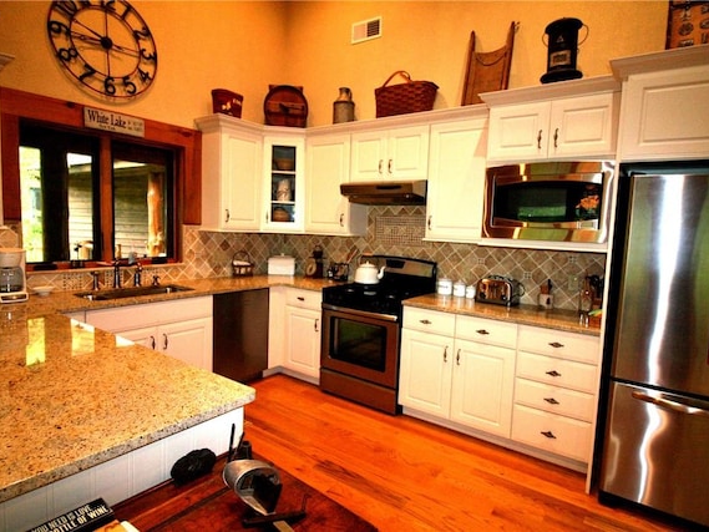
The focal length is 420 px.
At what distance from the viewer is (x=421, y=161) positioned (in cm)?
328

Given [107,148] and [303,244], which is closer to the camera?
[107,148]

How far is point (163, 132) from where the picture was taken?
3.52 meters

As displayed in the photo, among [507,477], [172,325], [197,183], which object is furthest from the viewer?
[197,183]

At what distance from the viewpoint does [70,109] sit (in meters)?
2.98

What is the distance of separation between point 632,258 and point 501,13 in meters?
2.24

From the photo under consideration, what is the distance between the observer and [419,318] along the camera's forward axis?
3.04m

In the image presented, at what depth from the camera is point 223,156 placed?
3.63 m

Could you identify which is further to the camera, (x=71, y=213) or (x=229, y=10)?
(x=229, y=10)

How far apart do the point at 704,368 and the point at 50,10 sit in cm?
438

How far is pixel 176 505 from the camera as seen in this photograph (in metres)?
0.95

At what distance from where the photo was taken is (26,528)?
916mm

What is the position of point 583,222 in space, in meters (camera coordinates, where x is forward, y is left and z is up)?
(2.49, -1.35, 0.26)

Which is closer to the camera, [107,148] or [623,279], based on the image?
[623,279]

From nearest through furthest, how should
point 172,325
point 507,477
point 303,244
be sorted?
point 507,477, point 172,325, point 303,244

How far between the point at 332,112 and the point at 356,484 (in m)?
3.37

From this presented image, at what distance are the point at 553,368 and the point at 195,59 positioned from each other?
3738 mm

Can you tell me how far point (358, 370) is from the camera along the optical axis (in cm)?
337

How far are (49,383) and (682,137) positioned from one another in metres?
2.81

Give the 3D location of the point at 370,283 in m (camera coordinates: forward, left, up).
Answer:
(3.51, -0.13, -0.15)

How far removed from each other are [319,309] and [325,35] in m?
2.76

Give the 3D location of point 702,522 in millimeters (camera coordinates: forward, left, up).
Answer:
(2022, -1666, -1230)

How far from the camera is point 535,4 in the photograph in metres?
3.11
